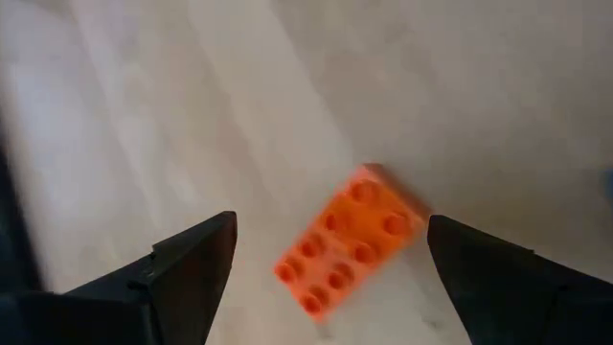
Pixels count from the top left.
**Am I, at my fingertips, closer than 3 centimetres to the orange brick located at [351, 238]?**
yes

